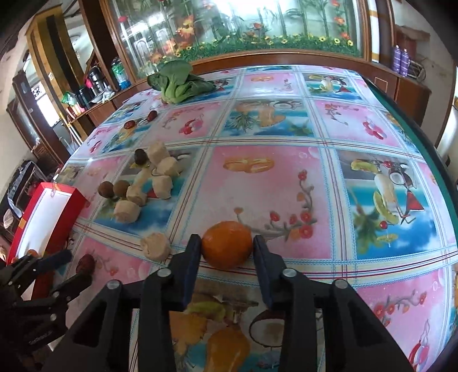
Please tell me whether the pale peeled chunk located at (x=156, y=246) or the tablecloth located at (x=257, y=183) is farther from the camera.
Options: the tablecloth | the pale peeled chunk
the tablecloth
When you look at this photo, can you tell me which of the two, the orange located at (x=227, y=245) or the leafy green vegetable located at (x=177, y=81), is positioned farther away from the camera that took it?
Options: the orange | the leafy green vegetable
the leafy green vegetable
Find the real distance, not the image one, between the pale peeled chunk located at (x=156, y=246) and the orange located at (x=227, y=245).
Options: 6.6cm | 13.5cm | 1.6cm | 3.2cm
6.6cm
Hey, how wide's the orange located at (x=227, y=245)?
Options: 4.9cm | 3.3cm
3.3cm
